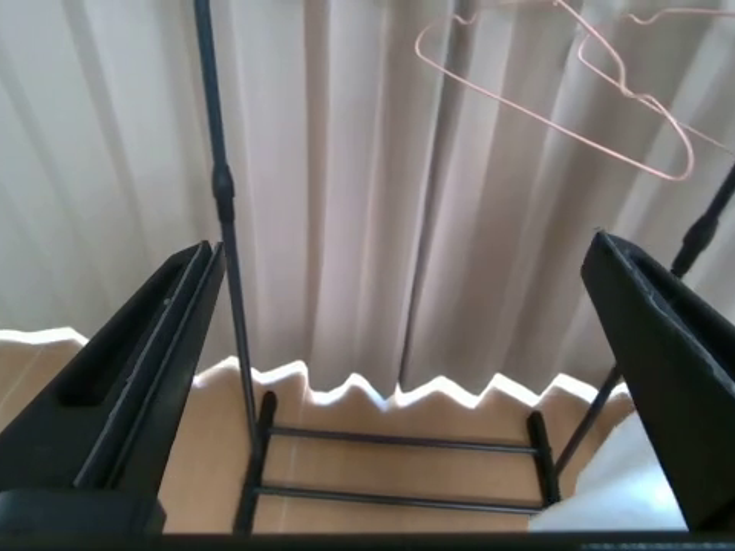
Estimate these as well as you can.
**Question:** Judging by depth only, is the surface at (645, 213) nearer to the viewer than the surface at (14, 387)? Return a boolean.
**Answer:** true

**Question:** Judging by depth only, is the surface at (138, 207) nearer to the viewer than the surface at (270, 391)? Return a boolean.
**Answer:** true

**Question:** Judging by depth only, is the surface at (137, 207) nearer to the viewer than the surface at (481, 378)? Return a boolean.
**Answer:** true

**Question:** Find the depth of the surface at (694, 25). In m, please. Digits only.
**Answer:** 0.773

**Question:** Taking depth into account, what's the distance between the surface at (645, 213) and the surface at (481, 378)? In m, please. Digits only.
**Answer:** 0.623

